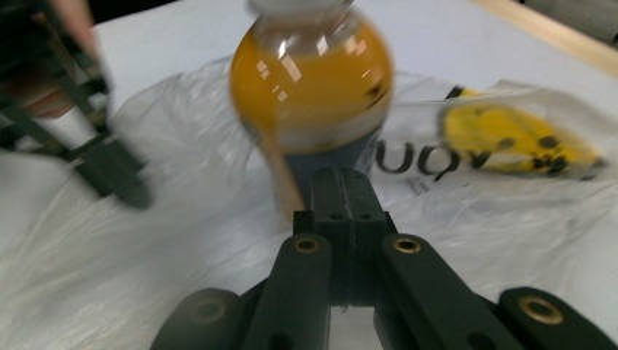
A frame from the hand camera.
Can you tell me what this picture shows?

A dark robotic gripper is in front of a bottle of orange liquid standing on a clear plastic bag on a white table.

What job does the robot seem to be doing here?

It seems to be handling the bottle or the plastic bag around it.

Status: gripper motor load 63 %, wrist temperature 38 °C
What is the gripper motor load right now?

63 %

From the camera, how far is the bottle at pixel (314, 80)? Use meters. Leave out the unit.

0.106

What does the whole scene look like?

A bottle holding orange liquid stands on crinkled clear plastic spread over a white surface, with dark lettering and a yellow, black-spotted shape on the right. A black gripper with brass-coloured fittings reaches in from the bottom, and another dark mechanical part is blurred at the left.

